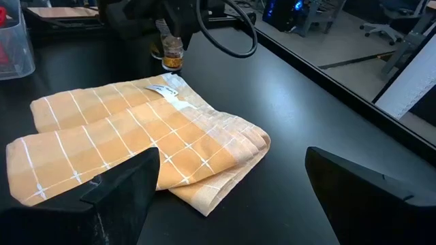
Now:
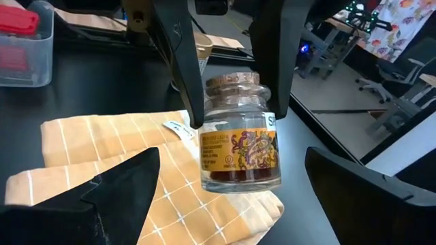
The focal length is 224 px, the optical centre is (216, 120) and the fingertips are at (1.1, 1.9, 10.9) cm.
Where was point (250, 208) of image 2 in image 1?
[233, 139]
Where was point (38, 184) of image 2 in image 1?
[33, 147]
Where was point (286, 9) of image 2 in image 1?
out of view
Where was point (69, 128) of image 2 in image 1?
[55, 103]
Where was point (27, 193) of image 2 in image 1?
[24, 155]
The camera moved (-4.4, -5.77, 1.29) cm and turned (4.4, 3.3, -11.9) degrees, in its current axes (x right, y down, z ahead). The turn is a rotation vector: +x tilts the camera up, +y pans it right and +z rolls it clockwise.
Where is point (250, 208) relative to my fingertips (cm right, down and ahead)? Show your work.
In image 1: (233, 139)
Lens distortion: small
Without the rotation = (233, 139) rotated by (-4.4, -3.3, 11.9) degrees = (214, 158)
Disparity in y = 158 - 208 = -50 px
Pixels from centre = 158 - 120 = 38 px
Depth = (focal length * move down - pixels from centre * move ahead) / disparity = (224 * (-5.77) - 38 * 1.29) / (-50) = (-1292.48 - 49.02) / (-50) = -1341.5 / (-50) = 26.8 cm
Right of the camera = (x - centre x) * depth / focal length = (250 - 216) * 26.8 / 224 = 4.1 cm
Down from the camera = (y - centre y) * depth / focal length = (208 - 120) * 26.8 / 224 = 10.5 cm
From the fingertips = (right, down, depth) - fingertips = (4.1, 10.5, 26.8) - (1.1, 1.9, 10.9) = (3.0, 8.6, 15.9) cm
If I closed now, would that point be between the fingertips? no
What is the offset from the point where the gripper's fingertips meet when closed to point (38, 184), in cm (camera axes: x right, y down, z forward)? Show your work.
In image 1: (33, 147)
Lens distortion: small
Without the rotation = (33, 147) rotated by (-4.4, -3.3, 11.9) degrees = (6, 124)
Disparity in y = 124 - 184 = -60 px
Pixels from centre = 124 - 120 = 4 px
Depth = (focal length * move down - pixels from centre * move ahead) / disparity = (224 * (-5.77) - 4 * 1.29) / (-60) = (-1292.48 - 5.16) / (-60) = -1297.64 / (-60) = 21.6 cm
Right of the camera: about -17.4 cm
Down from the camera: about 6.3 cm
From the fingertips = (right, down, depth) - fingertips = (-17.4, 6.3, 21.6) - (1.1, 1.9, 10.9) = (-18.5, 4.4, 10.7) cm
If I closed now, would that point be between the fingertips? no
